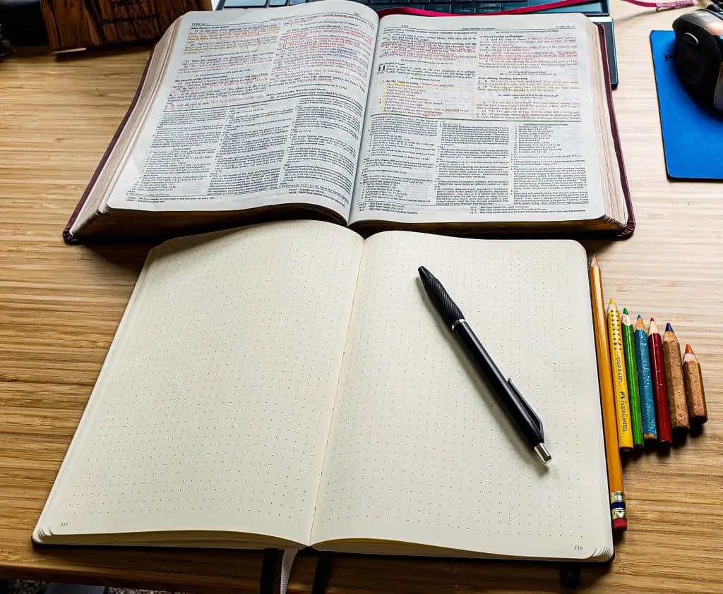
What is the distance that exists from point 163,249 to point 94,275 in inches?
3.0

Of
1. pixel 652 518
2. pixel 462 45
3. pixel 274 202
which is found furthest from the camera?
pixel 462 45

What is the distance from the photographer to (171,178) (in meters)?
0.71

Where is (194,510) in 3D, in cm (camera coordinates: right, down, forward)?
(-12, 15, 48)

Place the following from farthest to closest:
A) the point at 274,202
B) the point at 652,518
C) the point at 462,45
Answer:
the point at 462,45, the point at 274,202, the point at 652,518

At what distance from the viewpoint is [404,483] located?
0.49 metres

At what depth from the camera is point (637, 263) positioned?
0.64m

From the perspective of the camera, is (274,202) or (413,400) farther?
(274,202)

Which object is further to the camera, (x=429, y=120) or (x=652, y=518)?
(x=429, y=120)

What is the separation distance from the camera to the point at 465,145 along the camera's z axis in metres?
0.71

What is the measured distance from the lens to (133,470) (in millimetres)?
517

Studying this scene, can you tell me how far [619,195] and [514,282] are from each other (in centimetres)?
17

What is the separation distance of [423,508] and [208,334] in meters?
0.24

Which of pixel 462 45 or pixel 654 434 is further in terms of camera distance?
pixel 462 45

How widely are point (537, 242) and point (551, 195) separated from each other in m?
0.06

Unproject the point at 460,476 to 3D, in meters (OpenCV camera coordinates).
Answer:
(0.07, 0.13, 0.49)

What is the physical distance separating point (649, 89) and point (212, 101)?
0.51m

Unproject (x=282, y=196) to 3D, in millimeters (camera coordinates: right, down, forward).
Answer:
(-78, -99, 662)

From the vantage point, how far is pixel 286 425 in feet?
1.71

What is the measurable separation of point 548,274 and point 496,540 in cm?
25

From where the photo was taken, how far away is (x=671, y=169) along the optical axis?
0.71 m

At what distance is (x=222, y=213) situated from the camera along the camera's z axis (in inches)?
26.4

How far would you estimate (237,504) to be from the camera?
482mm
